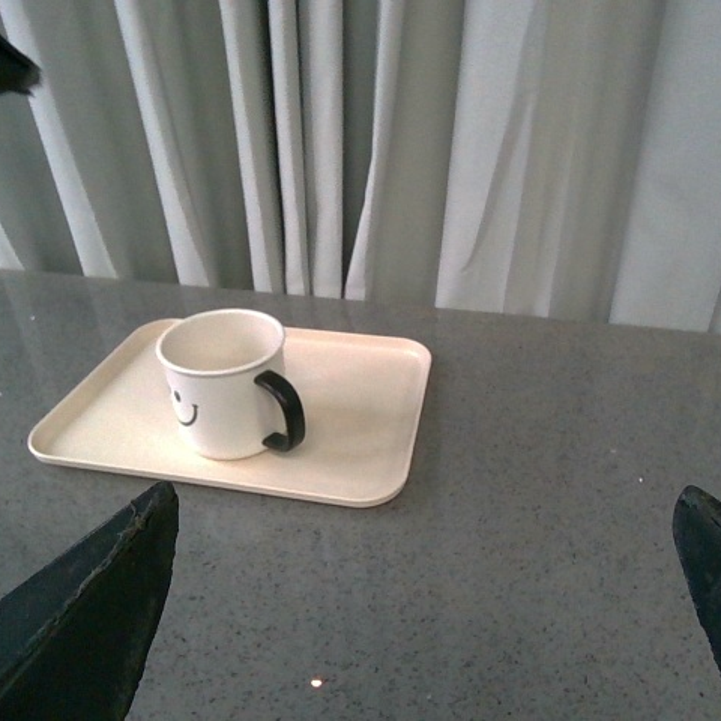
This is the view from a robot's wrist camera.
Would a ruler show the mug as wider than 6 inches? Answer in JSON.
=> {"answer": false}
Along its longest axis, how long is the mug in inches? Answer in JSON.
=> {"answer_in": 4.8}
